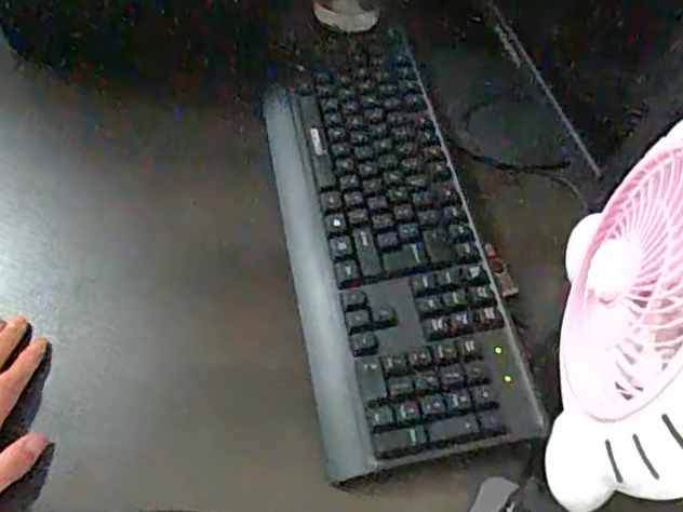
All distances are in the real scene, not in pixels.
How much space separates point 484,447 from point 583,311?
0.388ft

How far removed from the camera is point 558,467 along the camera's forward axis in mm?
480

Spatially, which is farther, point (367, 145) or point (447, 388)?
point (367, 145)

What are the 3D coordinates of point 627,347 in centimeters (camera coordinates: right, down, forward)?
(17.6, 5.6, 40.9)

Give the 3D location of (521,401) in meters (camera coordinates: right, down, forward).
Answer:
(0.131, 0.106, 0.484)

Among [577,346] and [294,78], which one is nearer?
[577,346]

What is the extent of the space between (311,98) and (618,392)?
1.266 ft

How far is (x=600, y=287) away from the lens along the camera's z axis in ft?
1.452

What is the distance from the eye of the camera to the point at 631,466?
1.273 feet

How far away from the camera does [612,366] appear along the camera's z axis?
0.416 m

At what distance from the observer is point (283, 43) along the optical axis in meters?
0.665

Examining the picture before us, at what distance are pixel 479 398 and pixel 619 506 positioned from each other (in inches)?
4.77

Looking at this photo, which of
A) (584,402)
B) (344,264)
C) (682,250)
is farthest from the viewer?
(344,264)

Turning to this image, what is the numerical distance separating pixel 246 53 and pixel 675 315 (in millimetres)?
458

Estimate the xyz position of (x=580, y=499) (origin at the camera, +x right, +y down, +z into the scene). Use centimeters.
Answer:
(16.9, 17.2, 47.0)

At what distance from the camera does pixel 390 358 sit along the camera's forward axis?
505 mm

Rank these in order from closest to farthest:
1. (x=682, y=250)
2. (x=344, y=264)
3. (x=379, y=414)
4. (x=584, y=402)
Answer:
(x=682, y=250) → (x=584, y=402) → (x=379, y=414) → (x=344, y=264)

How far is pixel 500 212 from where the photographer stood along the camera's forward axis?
0.689 metres

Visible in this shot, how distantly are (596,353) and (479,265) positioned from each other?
130 mm

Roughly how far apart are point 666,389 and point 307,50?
18.19 inches

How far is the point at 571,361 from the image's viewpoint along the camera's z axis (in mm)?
478

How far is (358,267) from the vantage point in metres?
0.549

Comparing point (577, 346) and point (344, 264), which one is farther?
point (344, 264)
